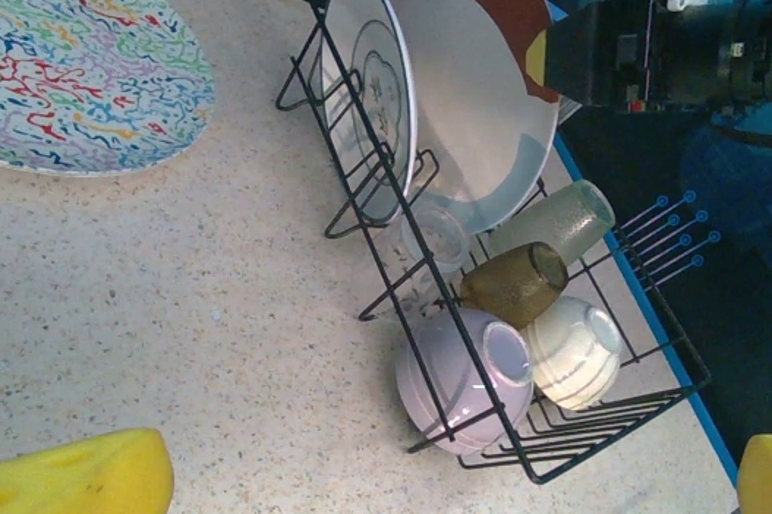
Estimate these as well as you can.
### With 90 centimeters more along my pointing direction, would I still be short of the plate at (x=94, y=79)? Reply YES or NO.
NO

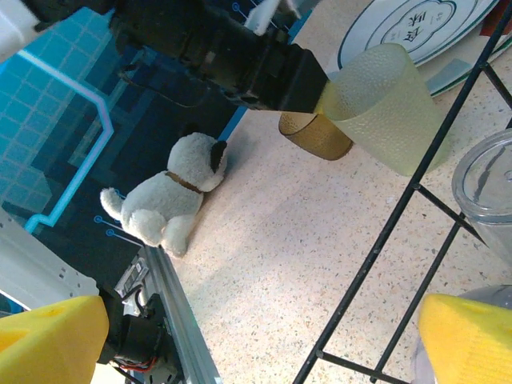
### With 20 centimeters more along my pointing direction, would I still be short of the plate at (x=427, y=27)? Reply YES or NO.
YES

